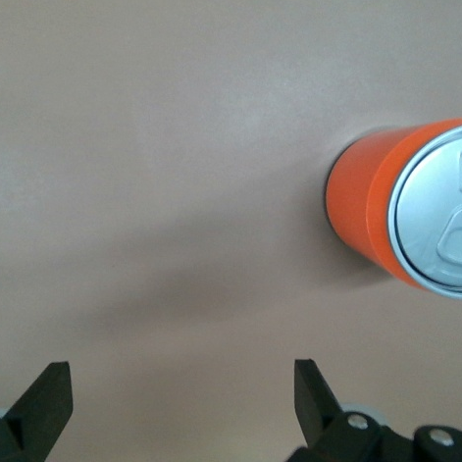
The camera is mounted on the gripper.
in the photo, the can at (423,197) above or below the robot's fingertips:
Above.
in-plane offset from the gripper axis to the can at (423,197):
21 cm right, 7 cm up.
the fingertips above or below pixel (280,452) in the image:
Above.
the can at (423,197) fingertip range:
29 cm.
